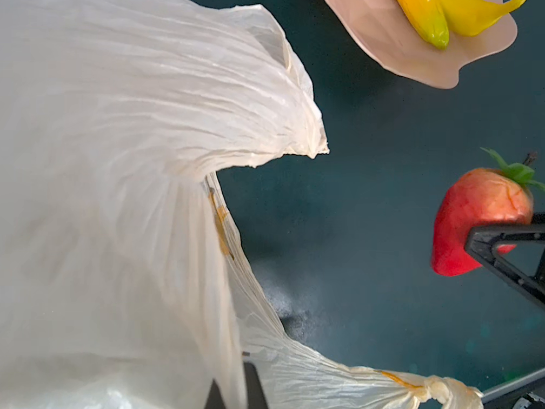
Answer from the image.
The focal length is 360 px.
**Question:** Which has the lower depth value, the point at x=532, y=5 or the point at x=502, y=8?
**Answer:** the point at x=502, y=8

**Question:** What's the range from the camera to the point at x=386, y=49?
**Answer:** 13 in

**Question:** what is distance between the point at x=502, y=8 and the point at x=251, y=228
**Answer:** 11 in

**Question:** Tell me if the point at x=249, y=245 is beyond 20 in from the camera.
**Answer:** no

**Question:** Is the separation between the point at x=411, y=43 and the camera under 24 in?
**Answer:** yes

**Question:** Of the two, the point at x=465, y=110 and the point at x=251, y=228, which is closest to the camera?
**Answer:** the point at x=251, y=228

